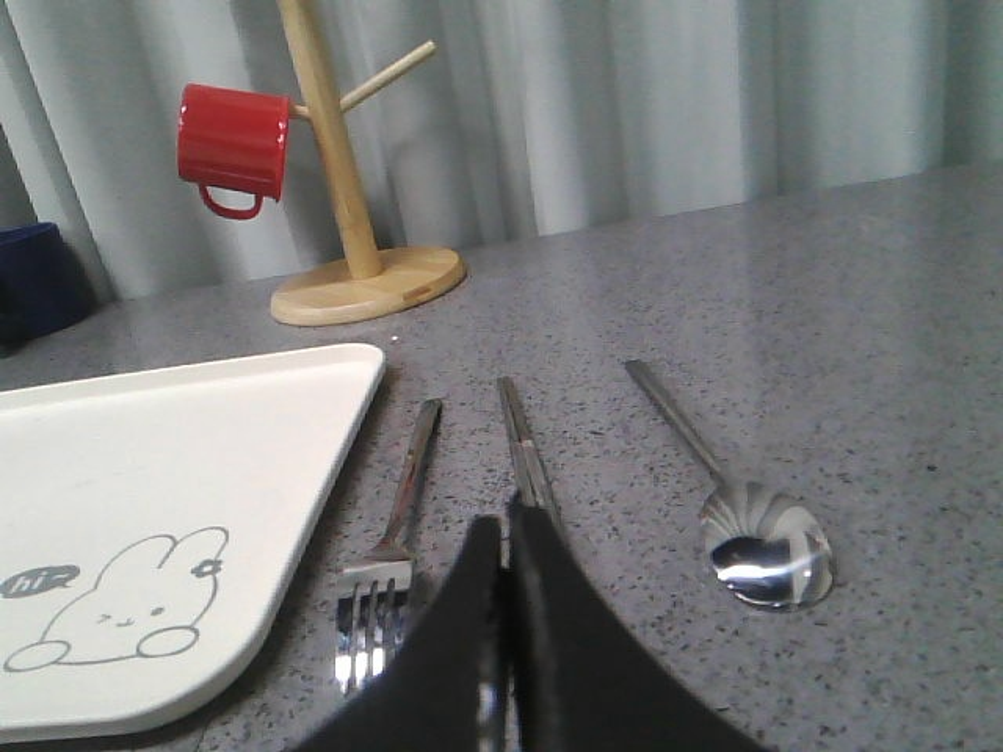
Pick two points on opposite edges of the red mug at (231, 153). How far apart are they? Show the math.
True size: about 6.7 cm
Edge pixels: (178, 146), (285, 161)
Size in pixels = sqrt((285 - 178)^2 + (161 - 146)^2) = 108 px
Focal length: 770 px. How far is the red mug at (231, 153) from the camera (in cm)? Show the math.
Depth = focal length * true size / size in pixels = 770 * 6.7 / 108 = 47.8 cm
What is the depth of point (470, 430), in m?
0.359
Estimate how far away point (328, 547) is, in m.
0.292
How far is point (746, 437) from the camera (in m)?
0.313
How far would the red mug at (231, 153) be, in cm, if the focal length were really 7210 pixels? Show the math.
Depth = focal length * true size / size in pixels = 7210 * 6.7 / 108 = 447.3 cm
